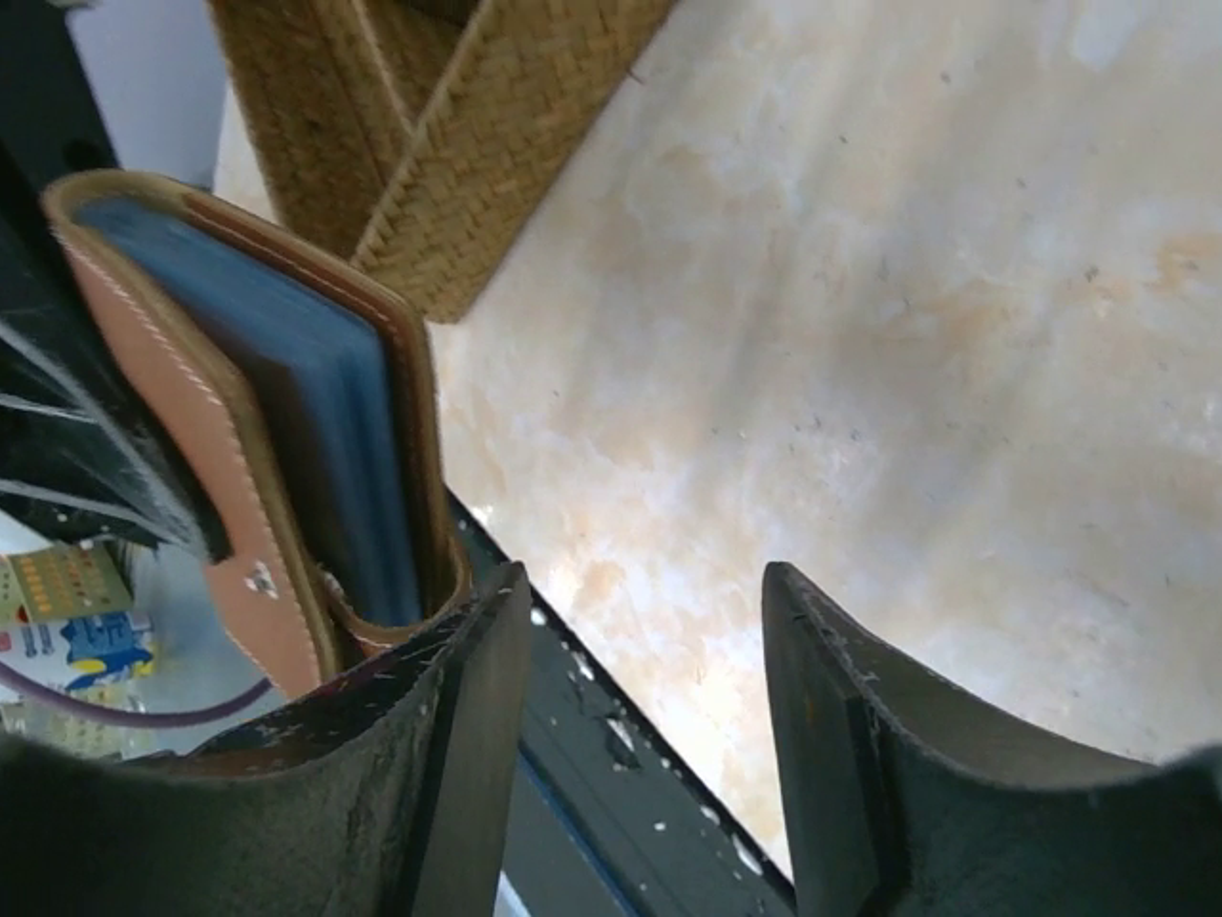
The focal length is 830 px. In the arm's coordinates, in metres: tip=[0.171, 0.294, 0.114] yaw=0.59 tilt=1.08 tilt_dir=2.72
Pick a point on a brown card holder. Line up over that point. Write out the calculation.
Brown card holder: pixel (199, 392)
Where the gripper would land: (919, 536)
Gap right in the image ≈ -0.009 m
Gap up in the image ≈ 0.030 m
Image right, in the arm's axes = (cos(yaw), sin(yaw)) = (cos(0.59), sin(0.59)) = (0.831, 0.556)
Image up, in the arm's axes = (-sin(yaw), cos(yaw)) = (-0.556, 0.831)
Move = gap right * image right + gap up * image up = -0.009 * (0.831, 0.556) + 0.030 * (-0.556, 0.831) = (-0.024, 0.020) m
Target = tip + move = (0.171, 0.294) + (-0.024, 0.020) = (0.147, 0.314) m
Distance to move = sqrt((-0.024)^2 + 0.020^2) = 0.031 m
Lined up to begin with (within 0.02 m)? 0.031 >= 0.02, so no
